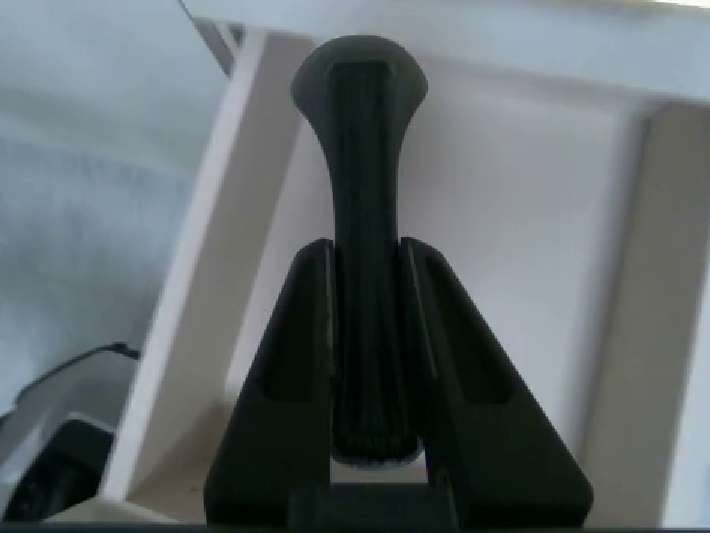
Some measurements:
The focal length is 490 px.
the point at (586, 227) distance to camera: 18 in
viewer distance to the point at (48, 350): 36 in
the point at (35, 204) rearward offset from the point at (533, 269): 20 in
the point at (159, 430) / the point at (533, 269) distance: 14 in
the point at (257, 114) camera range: 14 in
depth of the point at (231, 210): 15 in
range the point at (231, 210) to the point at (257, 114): 3 in
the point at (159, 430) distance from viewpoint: 14 in
